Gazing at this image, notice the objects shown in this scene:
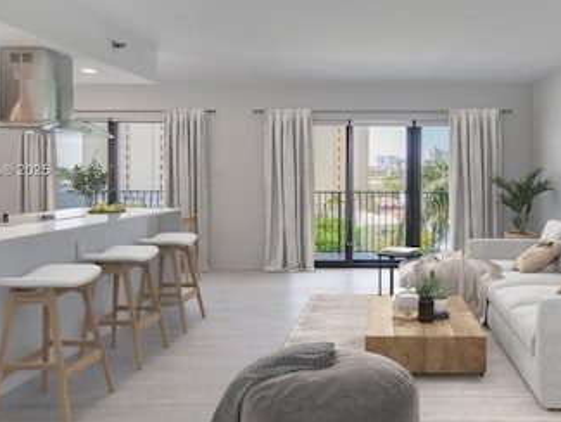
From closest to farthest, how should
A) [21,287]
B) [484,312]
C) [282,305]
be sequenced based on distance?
[21,287]
[484,312]
[282,305]

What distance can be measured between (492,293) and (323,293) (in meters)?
2.41

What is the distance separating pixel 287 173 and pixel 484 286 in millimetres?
3796

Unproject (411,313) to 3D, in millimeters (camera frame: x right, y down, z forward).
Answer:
(939, 731, 4557)

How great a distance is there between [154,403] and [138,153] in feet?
20.4

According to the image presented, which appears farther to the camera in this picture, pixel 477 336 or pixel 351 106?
pixel 351 106

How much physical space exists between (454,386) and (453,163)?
4817 mm

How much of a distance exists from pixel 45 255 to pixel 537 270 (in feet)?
12.8

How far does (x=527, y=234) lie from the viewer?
23.4 feet

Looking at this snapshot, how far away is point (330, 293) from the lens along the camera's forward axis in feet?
22.8

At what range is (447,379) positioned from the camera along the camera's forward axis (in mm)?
4015

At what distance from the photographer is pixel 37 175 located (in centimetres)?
877

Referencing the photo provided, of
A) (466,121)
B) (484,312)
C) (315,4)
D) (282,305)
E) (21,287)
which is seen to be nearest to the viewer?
(21,287)

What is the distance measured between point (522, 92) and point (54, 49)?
231 inches

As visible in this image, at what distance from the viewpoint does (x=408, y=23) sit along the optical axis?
16.1 feet

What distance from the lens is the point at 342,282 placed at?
7.59m

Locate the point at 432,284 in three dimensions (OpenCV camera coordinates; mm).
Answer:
(1058, 511, 4417)

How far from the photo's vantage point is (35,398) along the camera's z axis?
409 cm

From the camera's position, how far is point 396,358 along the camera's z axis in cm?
405

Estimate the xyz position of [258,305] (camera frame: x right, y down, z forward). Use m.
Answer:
(-0.20, 0.91, 6.51)

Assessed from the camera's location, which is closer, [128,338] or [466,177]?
[128,338]

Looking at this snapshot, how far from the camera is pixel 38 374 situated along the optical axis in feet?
14.7

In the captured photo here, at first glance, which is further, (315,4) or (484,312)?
(484,312)
